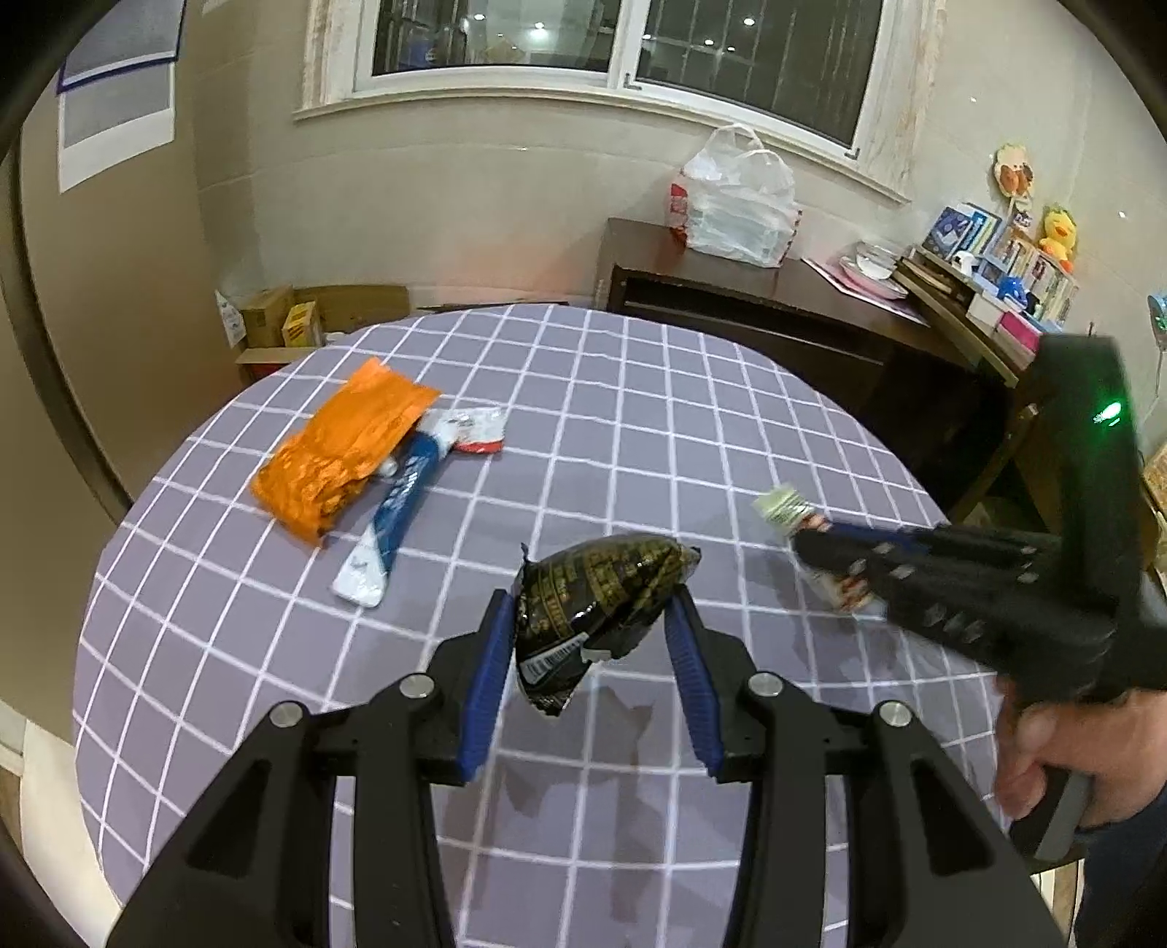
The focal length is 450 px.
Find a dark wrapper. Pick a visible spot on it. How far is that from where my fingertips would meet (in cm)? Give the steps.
Where the fingertips would meet: at (586, 604), depth ~ 13.1 cm
Dark wrapper: at (589, 600), depth ~ 10.7 cm
Ahead = object depth - fingertip depth = 10.7 - 13.1 = -2.4 cm
Right of the fingertips ~ 0.1 cm
Down from the fingertips ~ -0.7 cm
Distance = sqrt(ahead**2 + right**2 + down**2) = sqrt((-2.4)**2 + 0.1**2 + (-0.7)**2) = 2.5 cm
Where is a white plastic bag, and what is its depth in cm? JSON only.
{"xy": [731, 206], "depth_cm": 72.9}
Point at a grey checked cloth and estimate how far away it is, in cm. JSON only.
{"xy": [593, 834], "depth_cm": 12.0}
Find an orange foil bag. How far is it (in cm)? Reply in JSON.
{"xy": [322, 465], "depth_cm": 18.3}
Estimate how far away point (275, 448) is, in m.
0.22
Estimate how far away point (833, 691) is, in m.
0.17
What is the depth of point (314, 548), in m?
0.18
